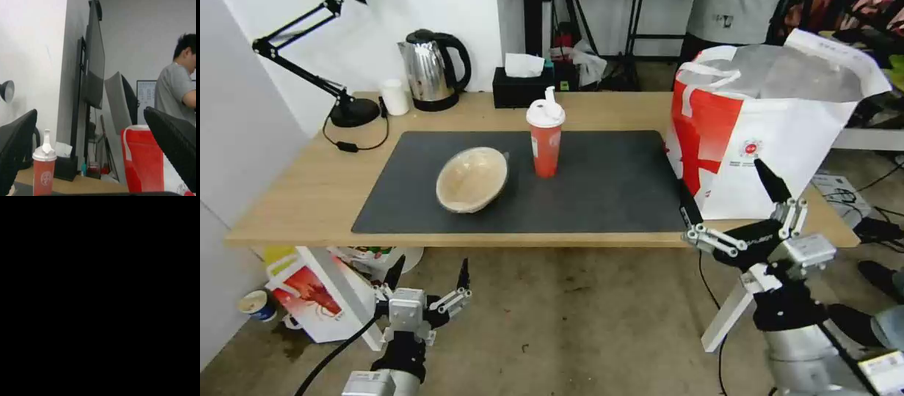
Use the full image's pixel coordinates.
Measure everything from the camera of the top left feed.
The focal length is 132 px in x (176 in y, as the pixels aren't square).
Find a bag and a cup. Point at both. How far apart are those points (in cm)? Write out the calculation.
Bag: at (144, 160), depth ≈ 32.6 cm
Cup: at (43, 169), depth ≈ 45.5 cm
Offset across the image ≈ 29.4 cm
Depth offset = 45.5 - 32.6 = 12.9 cm
Straight-line distance = √(offset across the image² + depth offset²) = √(29.4² + 12.9²) = 32.1 cm
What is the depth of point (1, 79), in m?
1.160
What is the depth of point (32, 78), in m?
1.078
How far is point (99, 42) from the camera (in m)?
1.316
